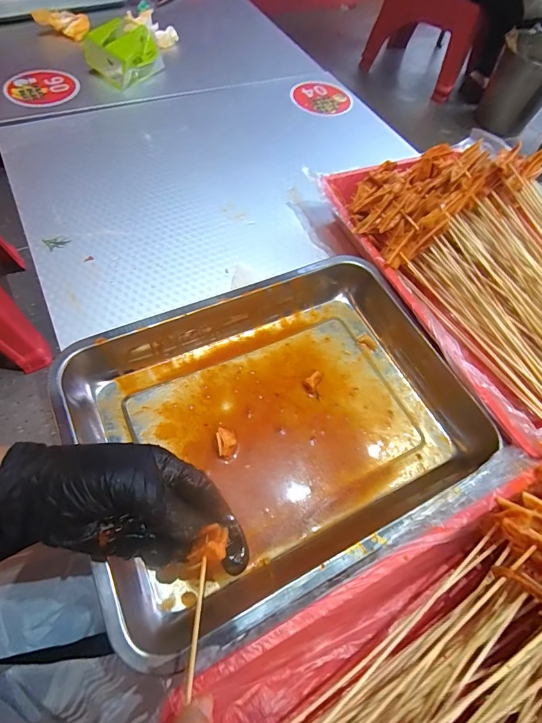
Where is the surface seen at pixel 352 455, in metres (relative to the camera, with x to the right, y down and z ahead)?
(0.077, 0.088, 0.377)

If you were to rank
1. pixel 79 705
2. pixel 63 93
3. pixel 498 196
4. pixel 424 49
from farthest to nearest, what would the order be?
pixel 424 49 → pixel 63 93 → pixel 498 196 → pixel 79 705

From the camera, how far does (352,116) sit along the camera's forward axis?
672mm

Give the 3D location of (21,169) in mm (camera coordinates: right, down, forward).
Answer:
(-347, -267, 515)

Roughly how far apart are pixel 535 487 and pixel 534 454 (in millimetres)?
29

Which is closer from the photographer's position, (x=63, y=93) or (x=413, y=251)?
(x=413, y=251)

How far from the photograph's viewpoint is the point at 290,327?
44.0cm

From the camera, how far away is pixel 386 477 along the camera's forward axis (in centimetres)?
37.0

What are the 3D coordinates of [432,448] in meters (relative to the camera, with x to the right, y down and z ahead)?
(0.155, 0.083, 0.387)

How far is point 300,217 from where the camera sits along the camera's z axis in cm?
53.6

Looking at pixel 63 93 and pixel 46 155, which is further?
pixel 63 93

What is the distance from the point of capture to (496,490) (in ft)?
1.03

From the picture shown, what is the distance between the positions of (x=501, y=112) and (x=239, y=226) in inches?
77.04

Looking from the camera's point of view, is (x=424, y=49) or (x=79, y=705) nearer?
(x=79, y=705)

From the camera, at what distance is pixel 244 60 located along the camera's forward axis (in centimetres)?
81.6

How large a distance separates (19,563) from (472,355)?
0.51m

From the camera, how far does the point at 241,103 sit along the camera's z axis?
25.96 inches

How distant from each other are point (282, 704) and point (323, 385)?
0.25 m

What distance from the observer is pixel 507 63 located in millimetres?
1653

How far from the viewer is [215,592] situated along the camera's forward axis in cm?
30.9

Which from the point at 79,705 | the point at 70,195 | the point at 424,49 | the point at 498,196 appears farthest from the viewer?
the point at 424,49

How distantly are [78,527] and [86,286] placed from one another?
29.1 cm

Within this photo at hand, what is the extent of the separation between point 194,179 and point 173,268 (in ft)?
0.55
